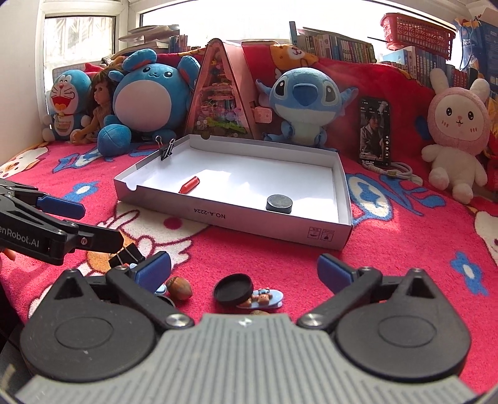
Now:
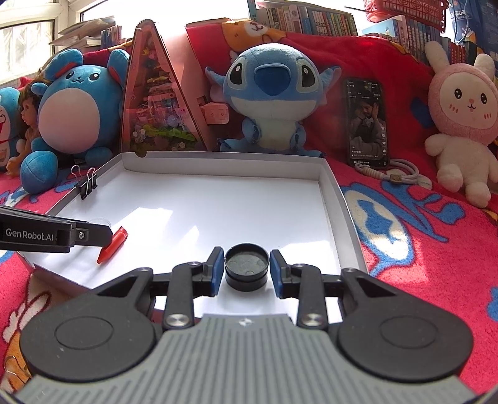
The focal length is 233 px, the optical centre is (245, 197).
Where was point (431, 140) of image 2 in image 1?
[427, 149]
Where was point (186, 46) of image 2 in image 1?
[243, 61]
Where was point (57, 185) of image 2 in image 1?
[129, 152]
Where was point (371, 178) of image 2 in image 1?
[373, 172]
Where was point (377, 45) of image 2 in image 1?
[388, 71]
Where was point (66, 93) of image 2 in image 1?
[143, 83]
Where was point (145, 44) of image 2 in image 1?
[213, 56]
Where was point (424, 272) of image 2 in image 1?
[397, 226]
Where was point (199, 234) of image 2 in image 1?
[250, 186]
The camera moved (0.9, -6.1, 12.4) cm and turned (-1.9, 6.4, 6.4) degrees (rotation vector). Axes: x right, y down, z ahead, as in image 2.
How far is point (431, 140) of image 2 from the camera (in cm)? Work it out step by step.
In image 1: (427, 149)
Lens distortion: too large to triangulate
Depth ≈ 31.0 cm
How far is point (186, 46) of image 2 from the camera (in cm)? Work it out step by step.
In image 1: (243, 61)
Lens distortion: too large to triangulate
Depth ≈ 33.1 cm
